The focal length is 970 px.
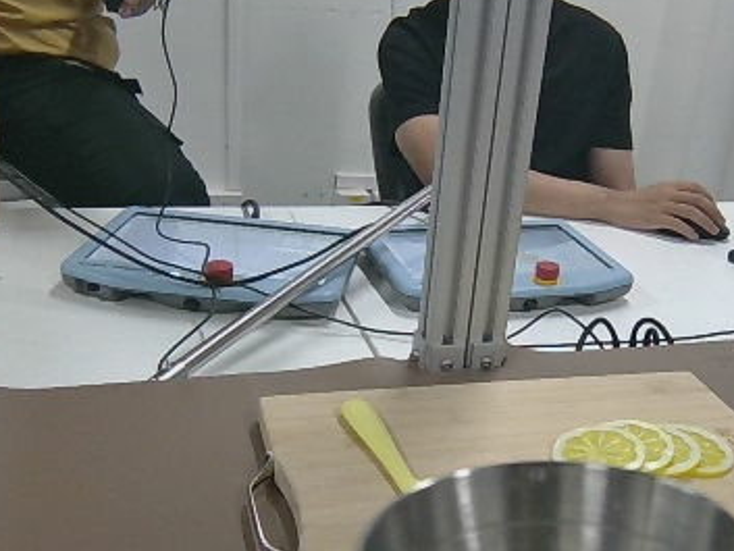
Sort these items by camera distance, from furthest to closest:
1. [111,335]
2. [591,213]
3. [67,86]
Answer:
1. [67,86]
2. [591,213]
3. [111,335]

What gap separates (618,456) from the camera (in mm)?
579

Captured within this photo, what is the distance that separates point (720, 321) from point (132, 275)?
2.200ft

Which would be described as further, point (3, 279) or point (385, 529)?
point (3, 279)

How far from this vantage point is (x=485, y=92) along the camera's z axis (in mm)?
645

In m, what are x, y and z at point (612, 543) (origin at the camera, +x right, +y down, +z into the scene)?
(0.036, 0.040, 0.138)

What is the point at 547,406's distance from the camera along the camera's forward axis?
654mm

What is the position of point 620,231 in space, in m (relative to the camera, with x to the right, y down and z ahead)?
(0.374, -0.066, 1.410)

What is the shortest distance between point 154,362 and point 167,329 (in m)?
0.076

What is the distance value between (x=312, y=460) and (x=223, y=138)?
211.2cm

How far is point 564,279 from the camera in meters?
1.132

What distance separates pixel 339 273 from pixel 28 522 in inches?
23.37

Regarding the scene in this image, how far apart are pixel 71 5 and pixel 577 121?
830 millimetres

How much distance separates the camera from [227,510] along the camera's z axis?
0.553 m

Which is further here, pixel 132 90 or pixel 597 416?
pixel 132 90

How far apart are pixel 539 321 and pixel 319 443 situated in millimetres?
535

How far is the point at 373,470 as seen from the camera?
22.27 inches

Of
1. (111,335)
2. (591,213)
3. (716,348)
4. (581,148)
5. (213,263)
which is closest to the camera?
(716,348)

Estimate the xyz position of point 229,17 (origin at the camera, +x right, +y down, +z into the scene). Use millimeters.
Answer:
(-332, -632, 2503)

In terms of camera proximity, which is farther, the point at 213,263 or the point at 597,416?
the point at 213,263

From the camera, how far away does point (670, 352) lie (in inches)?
30.97

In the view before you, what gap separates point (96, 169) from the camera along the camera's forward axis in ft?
4.822

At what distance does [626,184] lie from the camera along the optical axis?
5.540 ft
